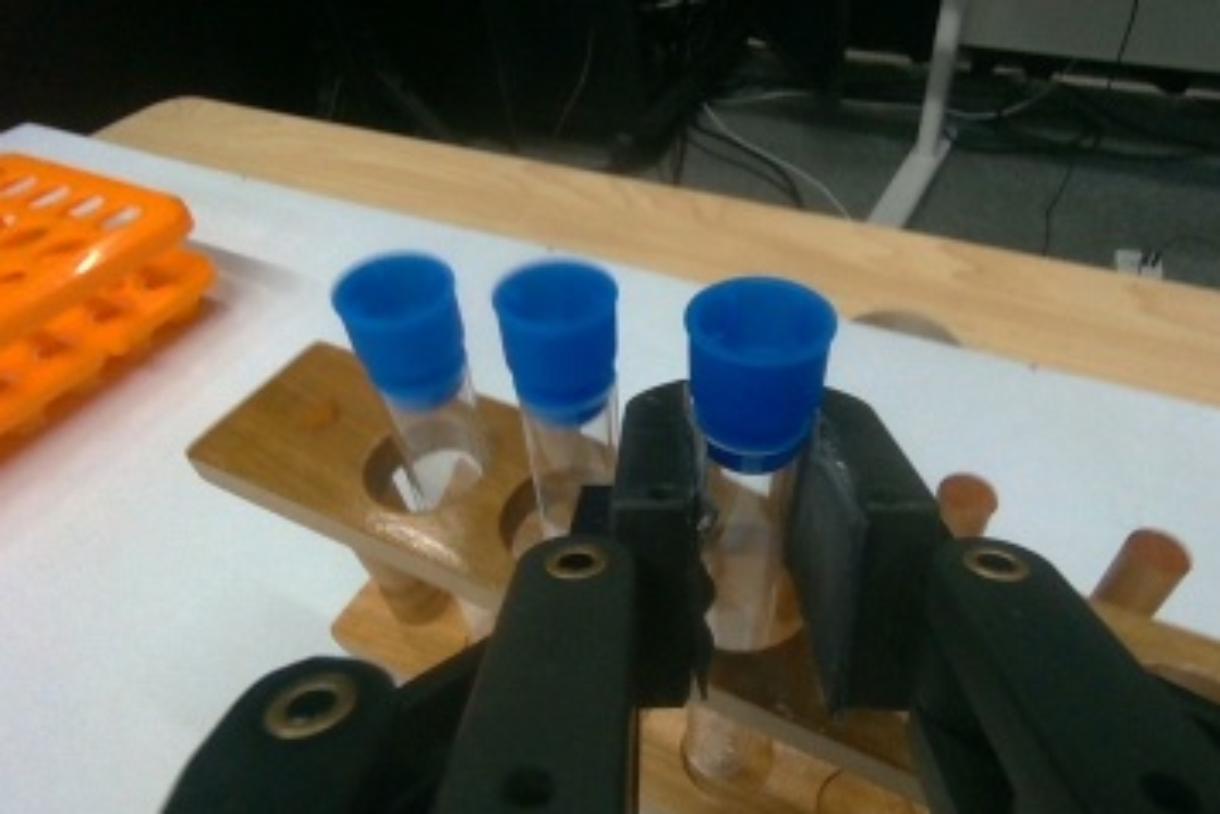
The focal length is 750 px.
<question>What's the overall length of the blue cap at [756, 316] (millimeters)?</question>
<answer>18 mm end to end.</answer>
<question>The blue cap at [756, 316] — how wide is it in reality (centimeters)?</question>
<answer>1.2 cm or so.</answer>
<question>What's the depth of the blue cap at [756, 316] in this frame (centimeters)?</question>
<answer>7.0 cm.</answer>
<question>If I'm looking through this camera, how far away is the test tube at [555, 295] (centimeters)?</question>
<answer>9.8 cm, roughly.</answer>
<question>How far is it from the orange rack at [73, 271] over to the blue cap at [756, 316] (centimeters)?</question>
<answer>About 28.8 cm.</answer>
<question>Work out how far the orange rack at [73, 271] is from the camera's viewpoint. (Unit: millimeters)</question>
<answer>Roughly 257 mm from the viewpoint.</answer>
